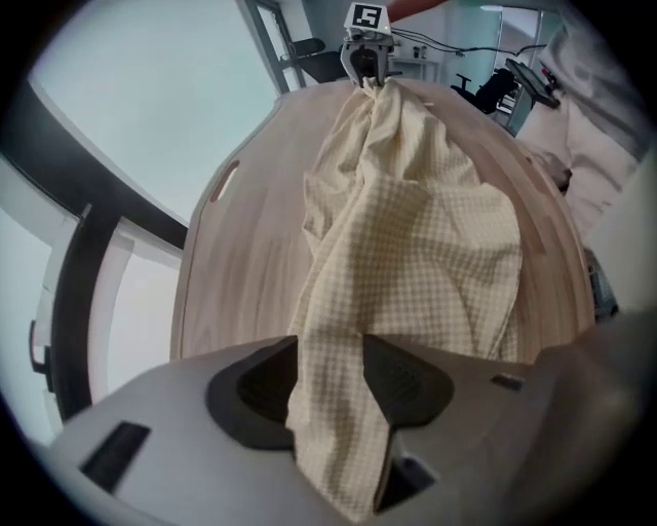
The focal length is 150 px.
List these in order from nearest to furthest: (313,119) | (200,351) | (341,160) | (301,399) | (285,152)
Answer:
1. (301,399)
2. (200,351)
3. (341,160)
4. (285,152)
5. (313,119)

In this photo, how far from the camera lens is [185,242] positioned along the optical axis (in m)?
0.220

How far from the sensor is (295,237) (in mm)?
174

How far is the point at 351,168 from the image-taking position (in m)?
0.188

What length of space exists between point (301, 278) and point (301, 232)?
5.5 cm

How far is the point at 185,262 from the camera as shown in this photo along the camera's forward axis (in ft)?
0.663

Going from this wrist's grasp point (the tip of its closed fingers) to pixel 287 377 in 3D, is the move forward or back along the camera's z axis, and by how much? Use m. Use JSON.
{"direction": "back", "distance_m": 0.031}

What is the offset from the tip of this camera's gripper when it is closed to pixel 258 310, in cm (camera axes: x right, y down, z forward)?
(-8.3, -0.2, 4.0)

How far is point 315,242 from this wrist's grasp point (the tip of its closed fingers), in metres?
0.093

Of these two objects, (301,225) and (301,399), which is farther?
(301,225)

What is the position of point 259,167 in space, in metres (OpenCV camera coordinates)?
(-0.132, -0.178, 0.252)

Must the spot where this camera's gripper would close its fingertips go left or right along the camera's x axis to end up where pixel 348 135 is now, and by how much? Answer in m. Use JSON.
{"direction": "right", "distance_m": 0.025}

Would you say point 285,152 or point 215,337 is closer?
point 215,337

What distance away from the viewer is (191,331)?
15.5 centimetres

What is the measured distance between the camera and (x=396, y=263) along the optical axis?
4.56 inches

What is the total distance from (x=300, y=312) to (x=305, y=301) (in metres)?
0.012

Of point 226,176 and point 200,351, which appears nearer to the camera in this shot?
point 200,351

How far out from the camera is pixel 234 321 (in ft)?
0.495

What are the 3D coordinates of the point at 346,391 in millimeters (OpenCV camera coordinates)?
(14, 104, 102)

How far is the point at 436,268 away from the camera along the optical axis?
122 mm

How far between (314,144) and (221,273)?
26.9 centimetres

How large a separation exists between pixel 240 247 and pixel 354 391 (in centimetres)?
20.3

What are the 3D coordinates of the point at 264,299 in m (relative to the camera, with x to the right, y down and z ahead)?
(-0.069, 0.040, 0.154)

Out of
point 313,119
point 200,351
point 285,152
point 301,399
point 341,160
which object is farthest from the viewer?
point 313,119

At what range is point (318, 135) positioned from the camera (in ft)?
0.850

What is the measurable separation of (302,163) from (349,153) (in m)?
0.080

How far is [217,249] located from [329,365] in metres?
0.209
